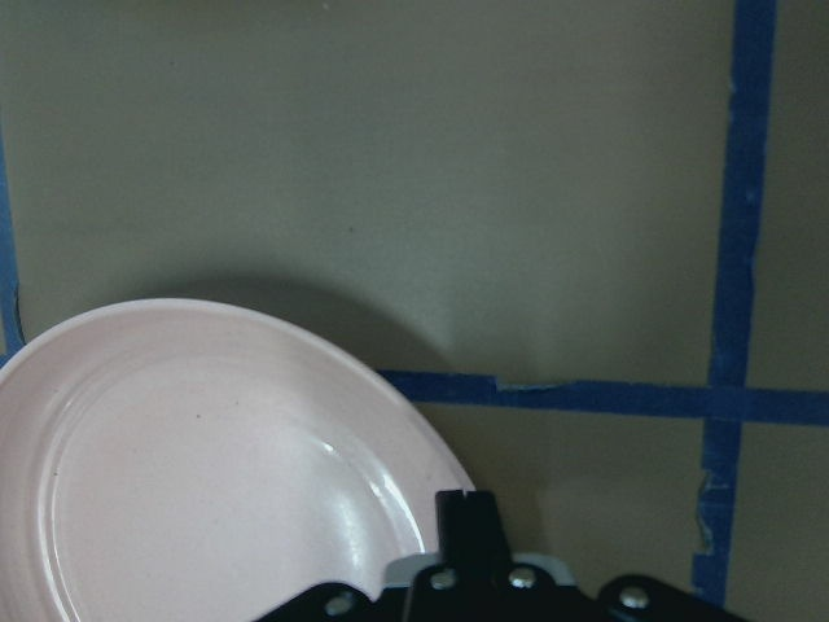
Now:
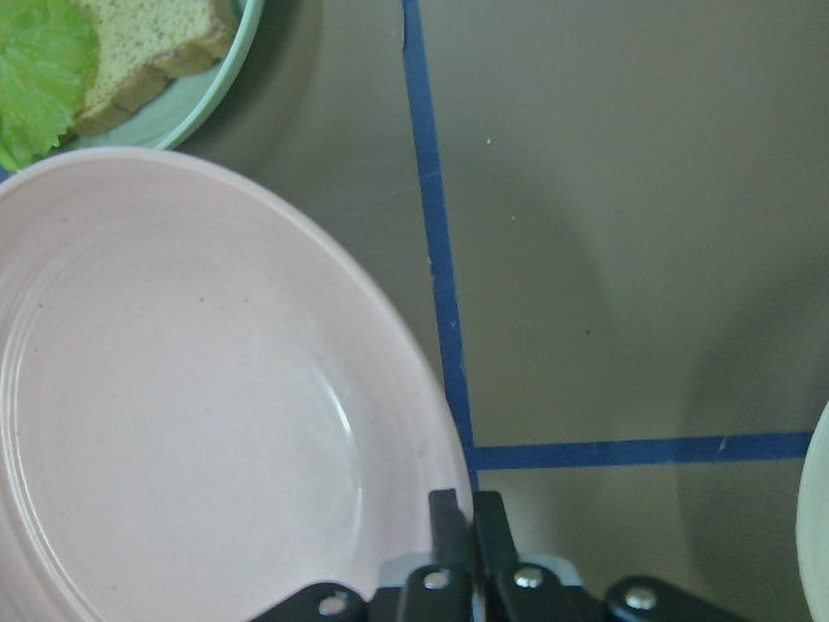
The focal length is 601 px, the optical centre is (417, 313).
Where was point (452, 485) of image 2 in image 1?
moved
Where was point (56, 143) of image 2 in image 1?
out of view
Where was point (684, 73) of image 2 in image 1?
out of view
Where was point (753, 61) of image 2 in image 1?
out of view
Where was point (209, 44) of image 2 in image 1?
out of view
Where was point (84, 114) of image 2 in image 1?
out of view
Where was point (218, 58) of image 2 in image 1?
out of view
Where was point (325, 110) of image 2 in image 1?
out of view
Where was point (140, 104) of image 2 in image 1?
out of view
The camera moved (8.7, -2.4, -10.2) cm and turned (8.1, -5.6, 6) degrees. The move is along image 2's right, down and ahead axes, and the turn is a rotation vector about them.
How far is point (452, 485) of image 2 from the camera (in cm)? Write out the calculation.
In image 1: it moved, so can't triangulate
Depth ≈ 14.8 cm
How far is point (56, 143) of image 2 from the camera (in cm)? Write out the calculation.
In image 1: out of view, so can't triangulate
Depth ≈ 28.0 cm
